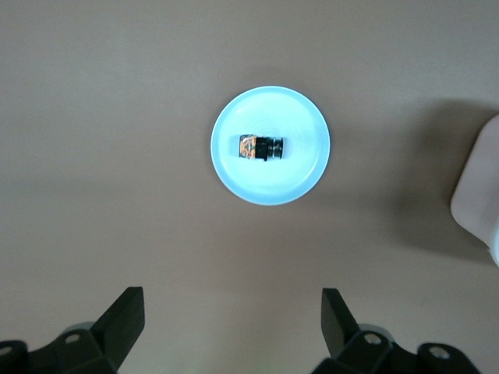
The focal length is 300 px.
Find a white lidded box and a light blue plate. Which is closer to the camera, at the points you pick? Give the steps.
White lidded box: pixel (479, 194), depth ≈ 42.9 cm
Light blue plate: pixel (274, 186), depth ≈ 50.1 cm
Depths: 42.9 < 50.1
Closer: white lidded box
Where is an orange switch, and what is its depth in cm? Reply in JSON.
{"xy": [261, 147], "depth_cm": 46.0}
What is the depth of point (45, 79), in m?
0.47
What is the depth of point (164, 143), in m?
0.49
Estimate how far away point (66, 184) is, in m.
0.52
